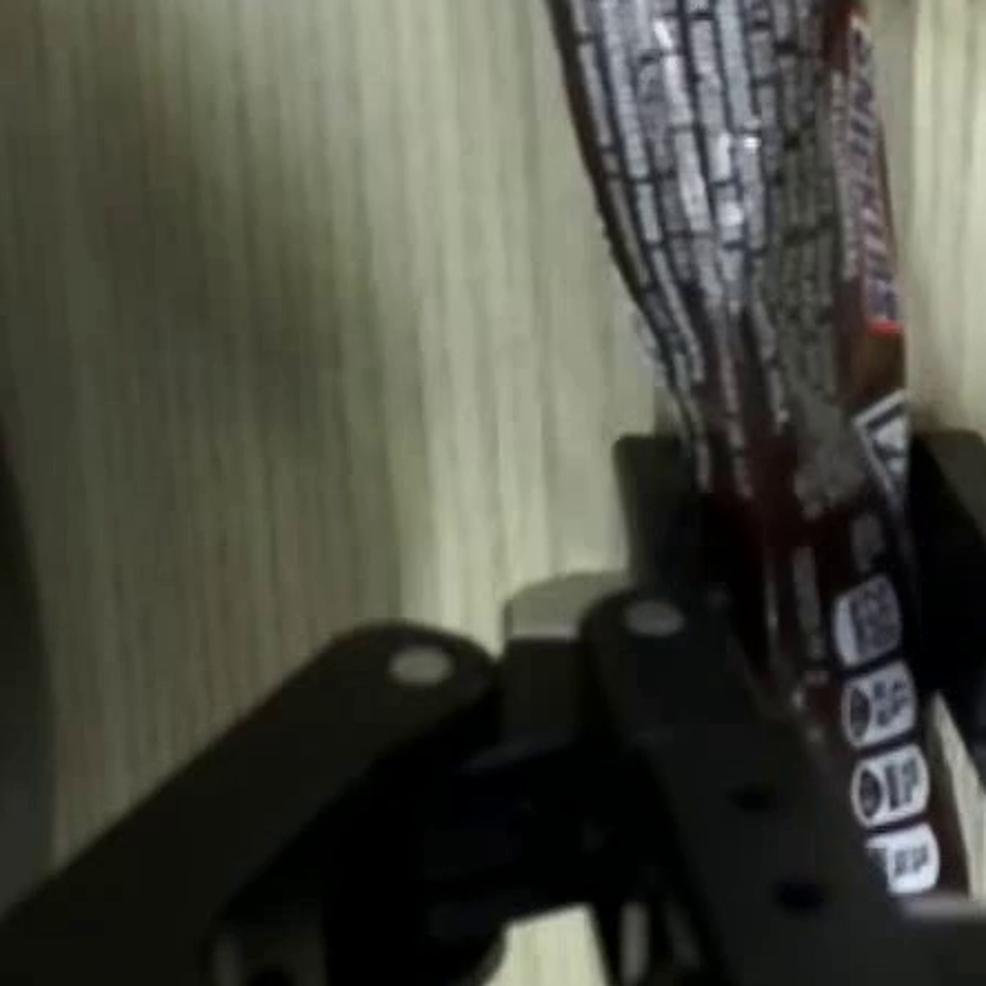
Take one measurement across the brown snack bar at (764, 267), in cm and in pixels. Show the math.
Physical size ≈ 2.6 cm
Opposite edges: (624, 285), (895, 251)
Size in pixels = sqrt((895 - 624)^2 + (285 - 251)^2) = 273 px
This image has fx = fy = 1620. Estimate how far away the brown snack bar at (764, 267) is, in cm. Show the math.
Distance from the camera = focal length * physical size / size in pixels = 1620 * 2.6 / 273 = 15.4 cm
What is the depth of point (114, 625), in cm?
18.7
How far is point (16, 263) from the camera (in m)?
0.18
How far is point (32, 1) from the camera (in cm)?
17.3
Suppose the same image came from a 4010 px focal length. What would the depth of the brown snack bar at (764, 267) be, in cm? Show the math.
Distance from the camera = focal length * physical size / size in pixels = 4010 * 2.6 / 273 = 38.2 cm
